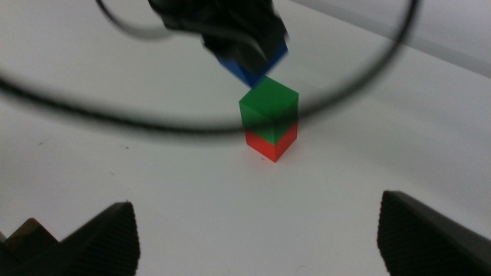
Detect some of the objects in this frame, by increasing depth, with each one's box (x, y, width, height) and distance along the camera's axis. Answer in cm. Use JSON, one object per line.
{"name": "green cube", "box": [239, 77, 59, 68], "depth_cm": 38.5}
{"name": "brown wooden block", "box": [4, 218, 54, 46], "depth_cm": 41.9}
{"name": "red cube", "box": [246, 120, 52, 43], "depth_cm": 43.5}

